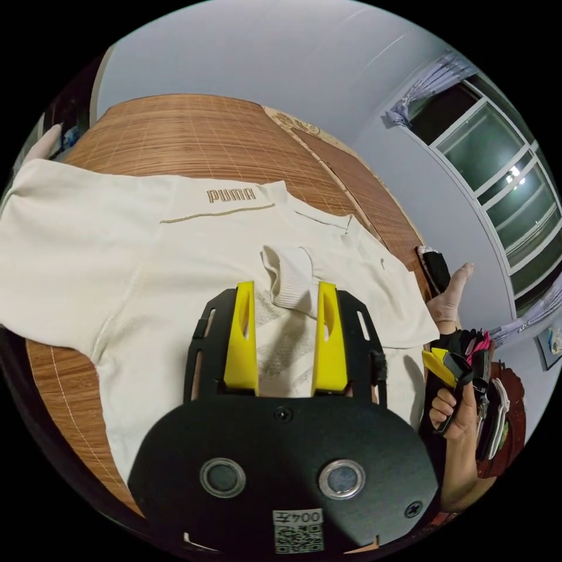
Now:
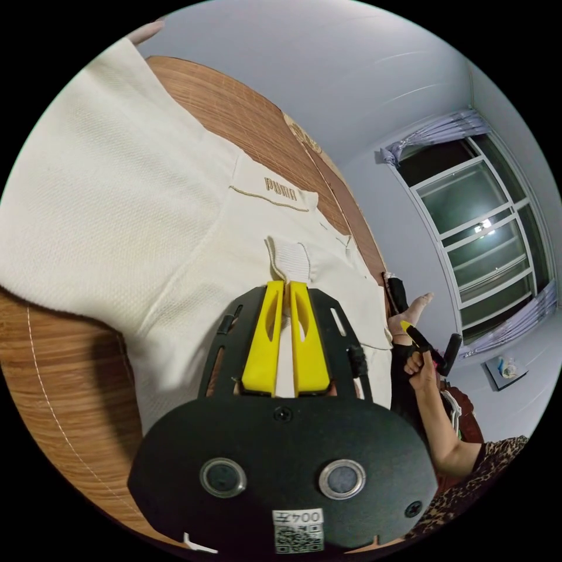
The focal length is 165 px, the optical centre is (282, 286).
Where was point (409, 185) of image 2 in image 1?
[428, 144]
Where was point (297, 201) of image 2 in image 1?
[257, 198]
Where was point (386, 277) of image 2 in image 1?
[421, 252]
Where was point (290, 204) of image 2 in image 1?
[245, 206]
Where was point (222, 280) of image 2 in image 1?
[147, 313]
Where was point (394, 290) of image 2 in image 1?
[432, 266]
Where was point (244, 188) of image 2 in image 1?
[179, 214]
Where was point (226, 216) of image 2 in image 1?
[154, 253]
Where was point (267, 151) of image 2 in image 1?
[226, 157]
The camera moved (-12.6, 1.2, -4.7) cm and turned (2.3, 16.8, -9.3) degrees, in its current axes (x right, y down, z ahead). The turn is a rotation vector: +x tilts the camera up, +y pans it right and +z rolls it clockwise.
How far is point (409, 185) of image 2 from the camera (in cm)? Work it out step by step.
In image 1: (428, 144)
Lens distortion: too large to triangulate
Depth ≈ 155.3 cm
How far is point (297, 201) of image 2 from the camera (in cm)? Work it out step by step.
In image 1: (257, 198)
Lens distortion: too large to triangulate
Depth ≈ 30.1 cm
